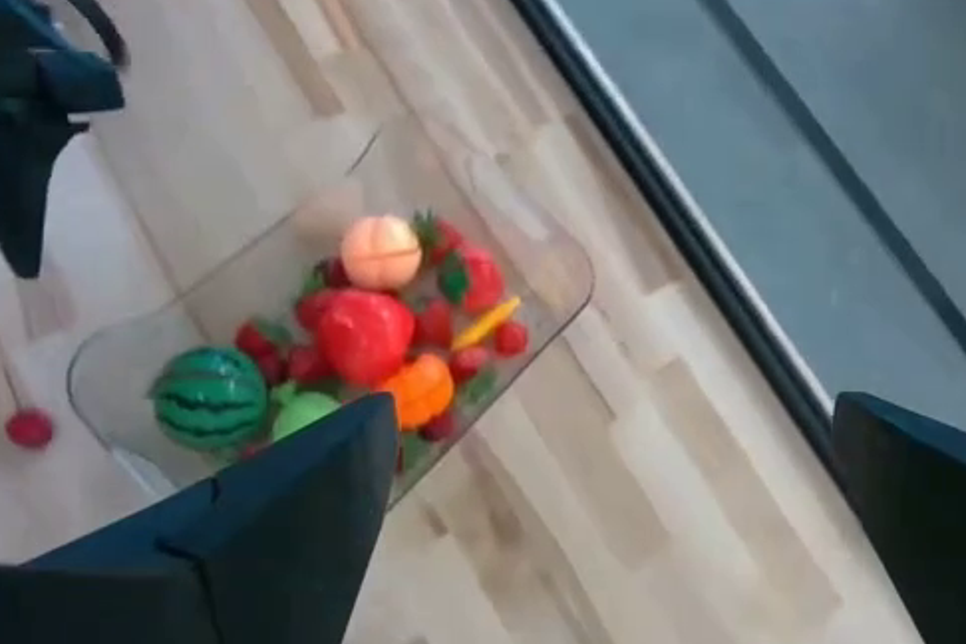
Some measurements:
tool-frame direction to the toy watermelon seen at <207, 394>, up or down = down
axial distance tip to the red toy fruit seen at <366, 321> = 27.7 cm
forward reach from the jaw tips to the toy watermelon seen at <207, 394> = 22.7 cm
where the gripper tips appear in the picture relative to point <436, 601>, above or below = above
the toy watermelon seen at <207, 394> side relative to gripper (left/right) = left
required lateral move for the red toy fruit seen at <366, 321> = left
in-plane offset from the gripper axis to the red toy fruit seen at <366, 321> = 13.9 cm to the left, 9.1 cm down
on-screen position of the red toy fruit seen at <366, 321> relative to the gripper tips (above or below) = above
